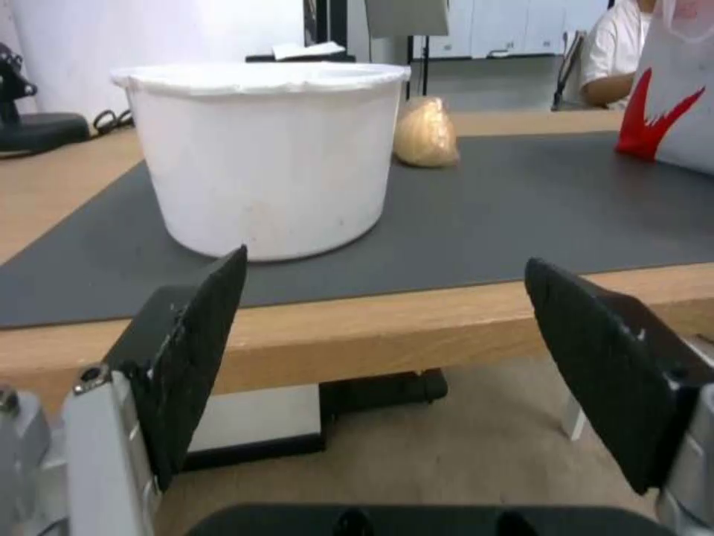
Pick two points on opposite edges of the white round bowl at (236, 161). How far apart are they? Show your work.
Actual span ≈ 18.2 cm
Opposite edges: (144, 160), (389, 163)
Span in the image = √((389 − 144)² + (163 − 160)²) = 245 px
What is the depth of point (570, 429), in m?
1.197
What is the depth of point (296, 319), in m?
0.223
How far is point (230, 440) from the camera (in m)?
1.100
